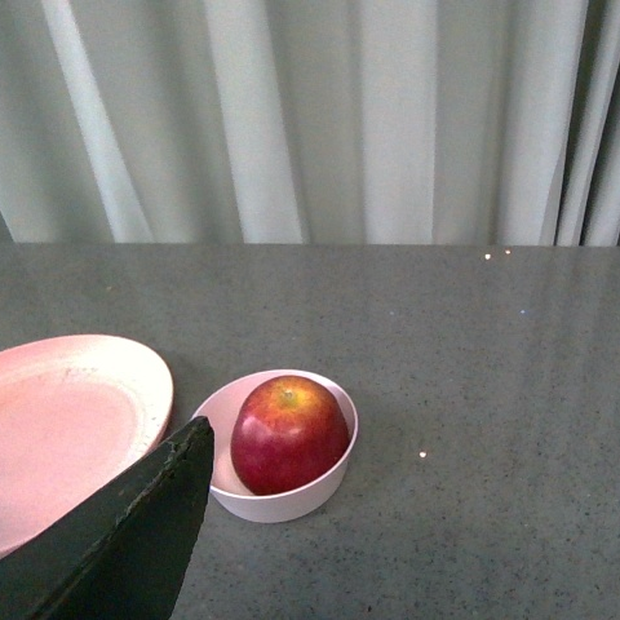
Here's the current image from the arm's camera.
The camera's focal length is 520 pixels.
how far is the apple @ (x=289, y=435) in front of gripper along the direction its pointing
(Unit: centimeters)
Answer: About 17.5 centimeters.
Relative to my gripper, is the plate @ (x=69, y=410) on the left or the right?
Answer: Left.
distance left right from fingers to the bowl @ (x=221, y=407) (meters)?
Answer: 0.135 meters left.
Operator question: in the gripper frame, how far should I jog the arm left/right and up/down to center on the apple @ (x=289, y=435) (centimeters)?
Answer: 7.0 centimeters left / 16.5 centimeters down.
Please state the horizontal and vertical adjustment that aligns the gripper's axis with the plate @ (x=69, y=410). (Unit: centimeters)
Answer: 28.4 centimeters left / 22.4 centimeters down.
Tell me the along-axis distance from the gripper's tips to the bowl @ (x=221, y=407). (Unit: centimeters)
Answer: About 23.4 centimeters.
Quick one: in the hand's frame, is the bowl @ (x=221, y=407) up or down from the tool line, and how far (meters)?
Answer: 0.192 meters down.
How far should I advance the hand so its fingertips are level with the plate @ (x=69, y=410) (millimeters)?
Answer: About 268 millimeters.
